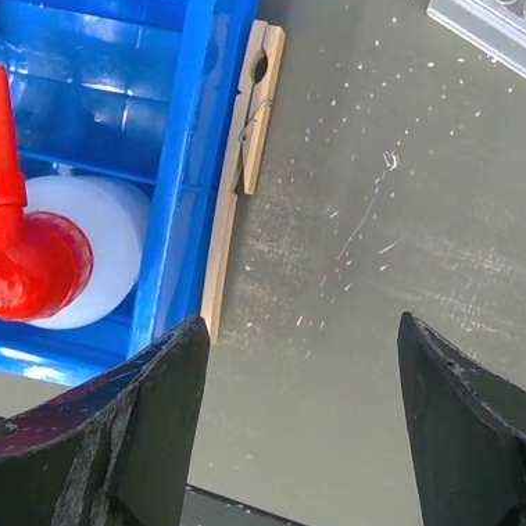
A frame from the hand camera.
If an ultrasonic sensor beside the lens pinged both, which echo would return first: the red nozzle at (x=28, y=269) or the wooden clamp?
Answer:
the red nozzle
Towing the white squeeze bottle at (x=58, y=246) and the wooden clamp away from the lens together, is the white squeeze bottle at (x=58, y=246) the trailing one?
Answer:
yes
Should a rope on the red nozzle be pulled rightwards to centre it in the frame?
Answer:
yes
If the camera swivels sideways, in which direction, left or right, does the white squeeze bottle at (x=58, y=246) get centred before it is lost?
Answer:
left
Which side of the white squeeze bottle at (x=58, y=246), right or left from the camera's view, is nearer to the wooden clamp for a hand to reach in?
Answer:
right
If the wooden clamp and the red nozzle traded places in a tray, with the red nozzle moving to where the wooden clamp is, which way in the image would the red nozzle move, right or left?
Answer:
right
